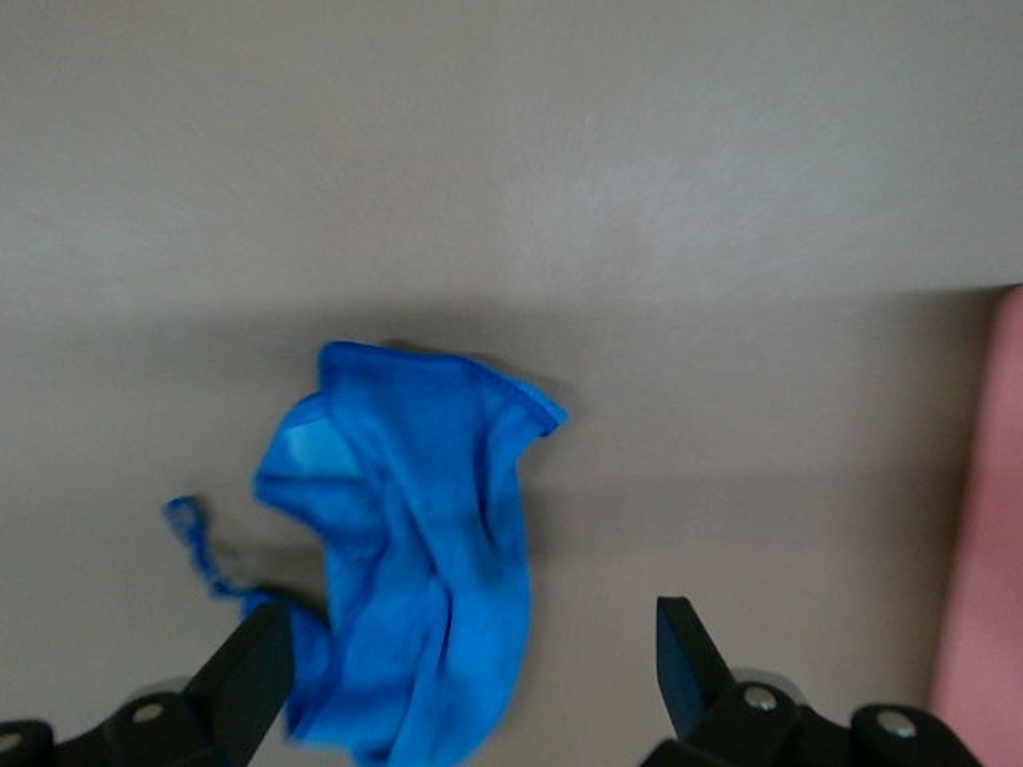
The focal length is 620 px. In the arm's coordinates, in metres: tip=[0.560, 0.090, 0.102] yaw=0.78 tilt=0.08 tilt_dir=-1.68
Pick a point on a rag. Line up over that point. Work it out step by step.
Rag: at (416, 544)
Spot straight below the gripper: (500, 493)
Error right in the picture ≈ -0.036 m
Error up in the picture ≈ -0.024 m
Picture right, in the arm's axes = (cos(yaw), sin(yaw)) = (cos(0.78), sin(0.78)) = (0.711, 0.703)
Picture up, in the arm's axes = (-sin(yaw), cos(yaw)) = (-0.703, 0.711)
Move = error right × picture right + error up × picture up = -0.036 × (0.711, 0.703) + (-0.024) × (-0.703, 0.711) = (-0.009, -0.042) m
New position = tip + move = (0.560, 0.090) + (-0.009, -0.042) = (0.551, 0.048) m
Length of the move = √((-0.009)² + (-0.042)²) = 0.043 m
Already lined up (within 0.02 m)? 0.043 ≥ 0.02, so no
